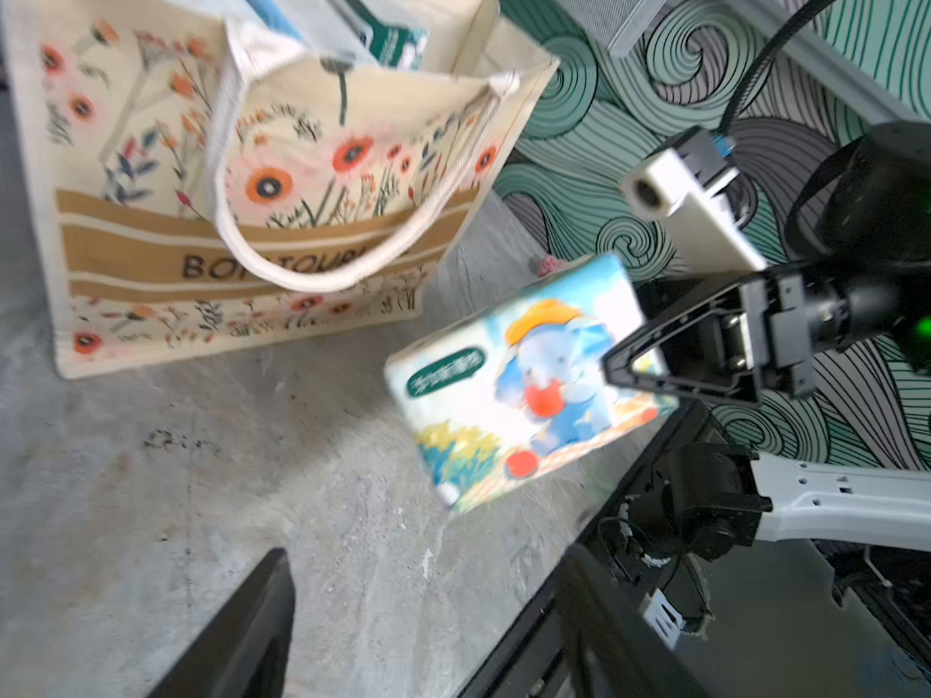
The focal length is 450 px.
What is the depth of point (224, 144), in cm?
22.5
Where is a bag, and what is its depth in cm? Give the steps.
Position in the image: (256, 184)
Edge pixels: (20, 138), (542, 49)
Apparent span = sqrt((542 - 20)**2 + (138 - 49)**2) = 530 px
True span ~ 35.6 cm
Depth = focal length * true span / apparent span = 450 * 35.6 / 530 = 30.2 cm
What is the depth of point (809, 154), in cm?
59.9
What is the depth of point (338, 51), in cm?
30.1
